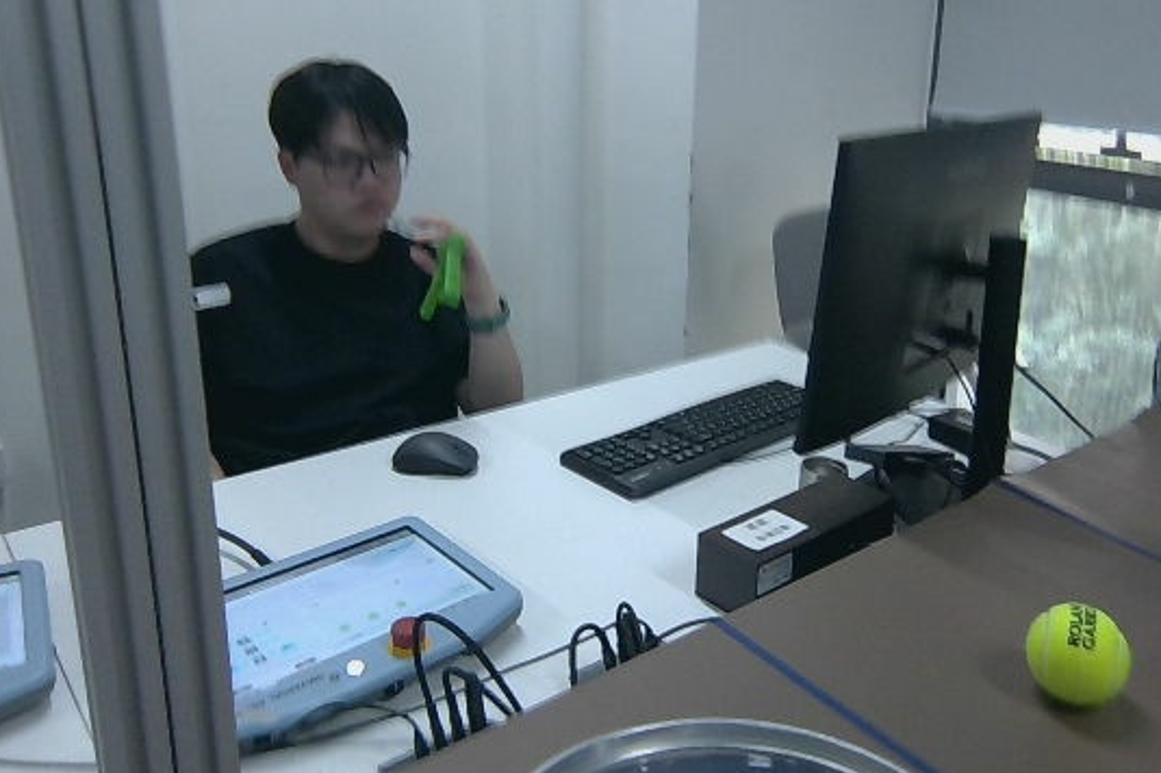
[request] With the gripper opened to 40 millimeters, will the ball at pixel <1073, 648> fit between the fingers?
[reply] No.
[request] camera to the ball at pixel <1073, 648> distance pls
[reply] 69.1 centimeters.
